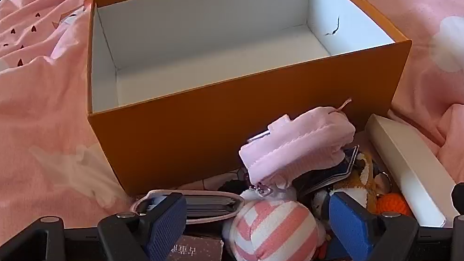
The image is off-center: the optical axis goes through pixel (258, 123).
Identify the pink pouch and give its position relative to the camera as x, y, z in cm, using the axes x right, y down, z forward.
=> (3.0, 1.8, 22.3)
